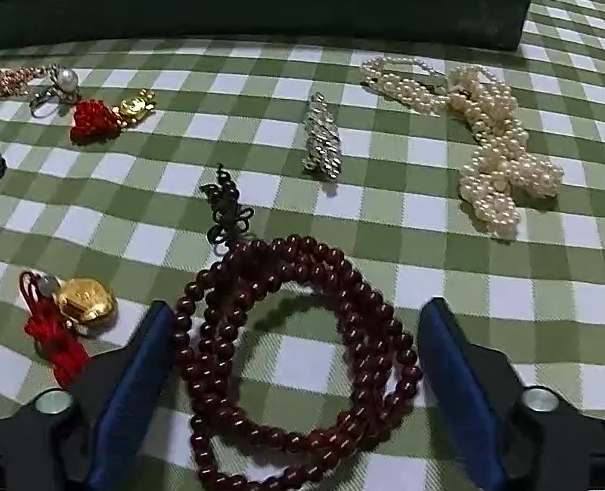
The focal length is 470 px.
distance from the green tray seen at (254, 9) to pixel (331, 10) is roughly 37 mm
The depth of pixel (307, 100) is 185 mm.
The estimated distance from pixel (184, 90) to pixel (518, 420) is 180 mm.
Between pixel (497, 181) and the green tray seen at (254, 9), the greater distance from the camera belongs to the green tray seen at (254, 9).
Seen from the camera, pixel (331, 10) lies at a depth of 200 mm.
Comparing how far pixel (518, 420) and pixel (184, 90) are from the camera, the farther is pixel (184, 90).
